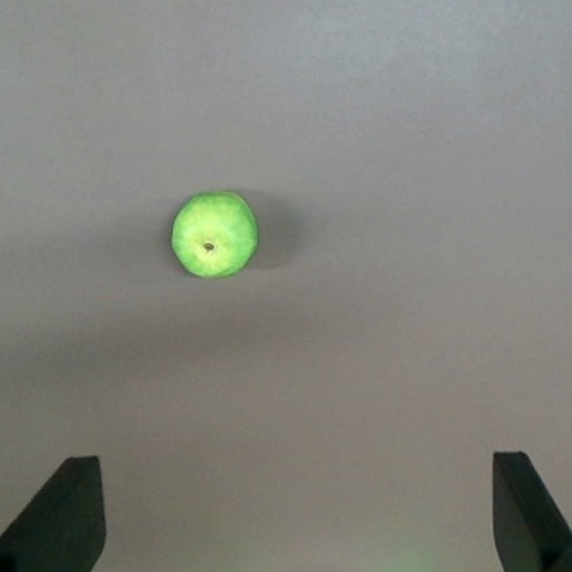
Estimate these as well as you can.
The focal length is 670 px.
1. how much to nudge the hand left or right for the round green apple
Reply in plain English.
Measured sideways from the fingers, the position of the round green apple is 9.7 centimeters to the left.
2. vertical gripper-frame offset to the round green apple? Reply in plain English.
In the tool frame, the up-or-down offset from the tool line to the round green apple is 0.6 centimeters up.
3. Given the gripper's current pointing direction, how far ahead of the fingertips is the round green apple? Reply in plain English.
In the pointing direction, the distance still to close between the jaws and the round green apple is 41.9 centimeters.
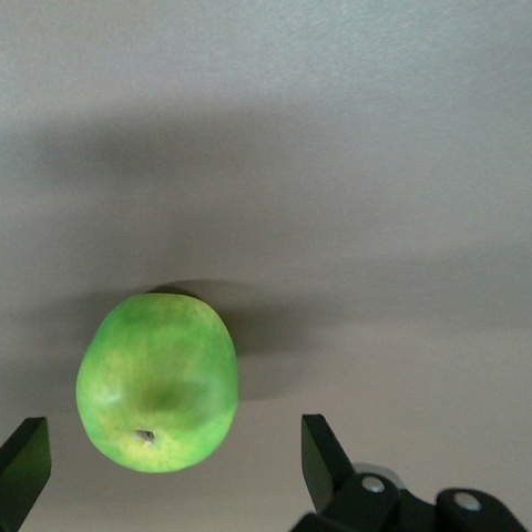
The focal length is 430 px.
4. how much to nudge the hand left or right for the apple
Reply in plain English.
Measured sideways from the fingers, the position of the apple is 0.8 centimeters to the left.
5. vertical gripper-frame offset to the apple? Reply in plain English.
In the tool frame, the up-or-down offset from the tool line to the apple is 1.3 centimeters up.
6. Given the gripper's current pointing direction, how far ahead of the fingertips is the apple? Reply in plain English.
In the pointing direction, the distance still to close between the jaws and the apple is 1.6 centimeters.
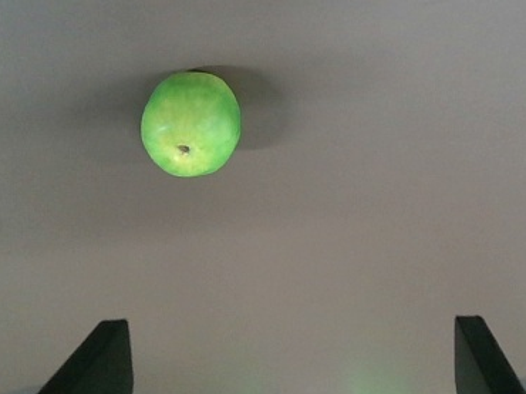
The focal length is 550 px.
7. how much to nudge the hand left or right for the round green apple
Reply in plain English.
Measured sideways from the fingers, the position of the round green apple is 8.9 centimeters to the left.
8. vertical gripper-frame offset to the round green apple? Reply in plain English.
In the tool frame, the up-or-down offset from the tool line to the round green apple is 3.9 centimeters up.
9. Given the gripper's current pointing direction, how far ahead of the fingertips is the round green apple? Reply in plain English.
In the pointing direction, the distance still to close between the jaws and the round green apple is 25.1 centimeters.
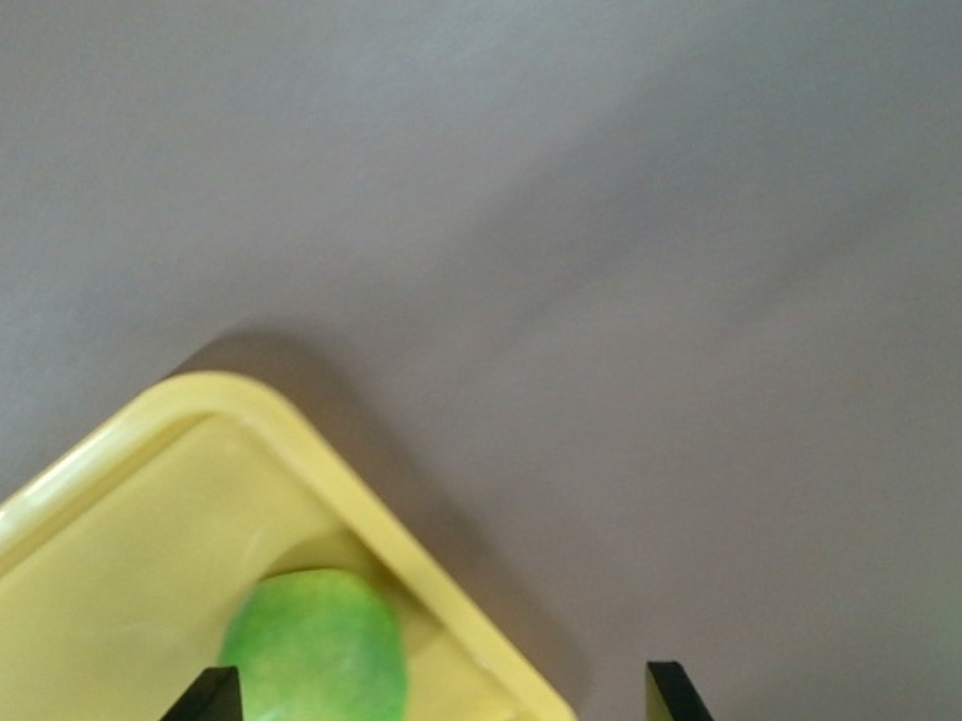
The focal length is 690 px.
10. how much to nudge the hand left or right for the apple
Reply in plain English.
Measured sideways from the fingers, the position of the apple is 5.3 centimeters to the left.
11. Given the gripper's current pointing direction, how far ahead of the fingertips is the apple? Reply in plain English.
In the pointing direction, the distance still to close between the jaws and the apple is 8.6 centimeters.
